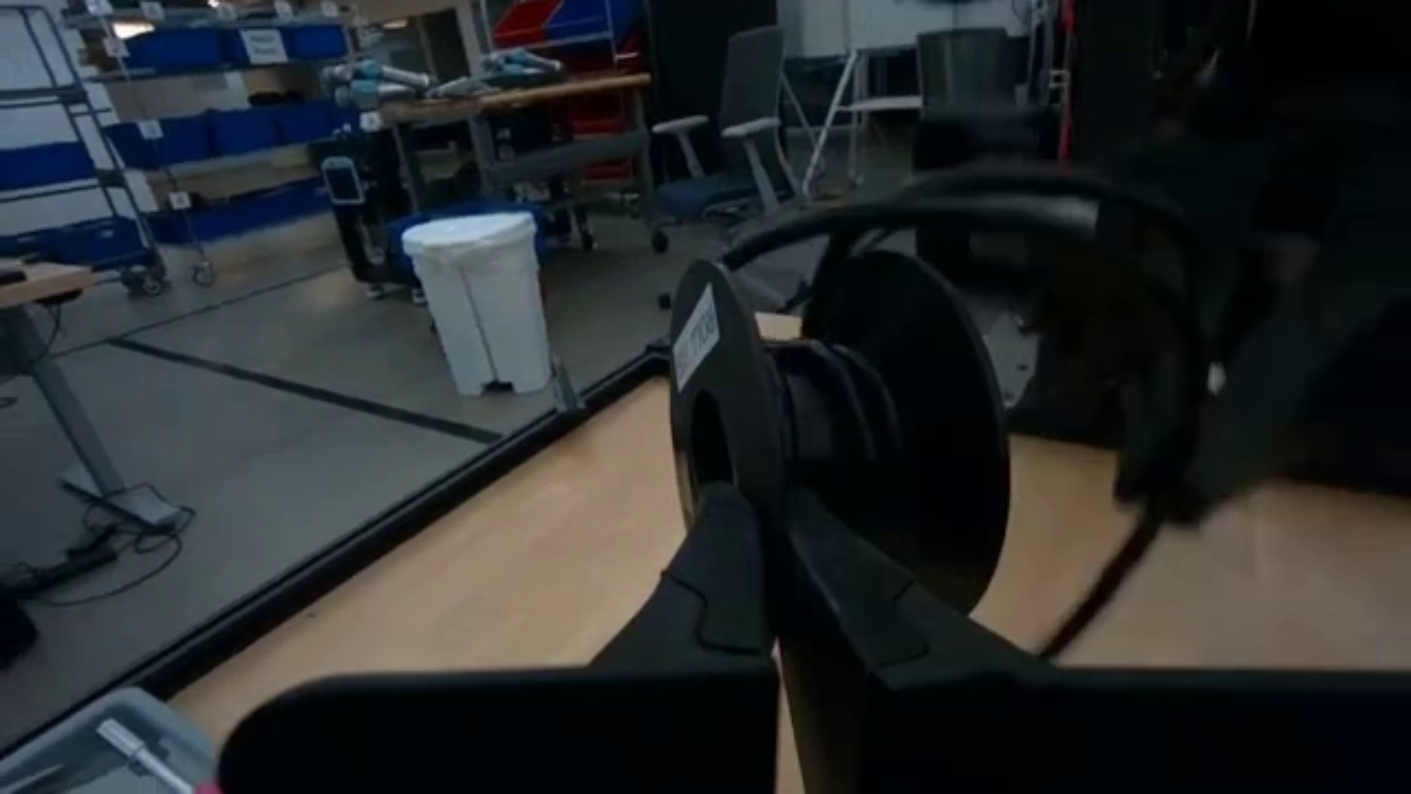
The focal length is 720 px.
need width of the white trash bin My estimate is 0.38m.
Given the small black spool at (854, 411) and the white trash bin, return the one closer to the camera. It's the small black spool.
